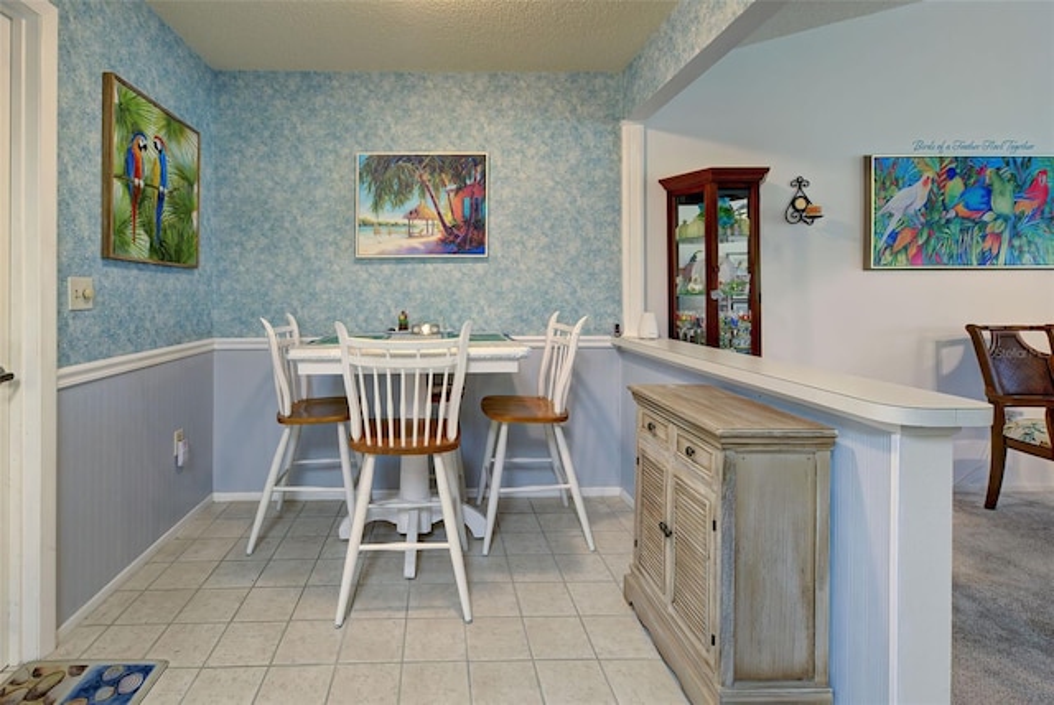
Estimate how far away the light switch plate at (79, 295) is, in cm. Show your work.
Edges: (81, 276), (81, 310)
Actual size ~ 11.6 cm
Apparent size = 310 - 276 = 34 px
Focal length ~ 590 px
Distance = focal length * actual size / apparent size = 590 * 11.6 / 34 = 201.3 cm
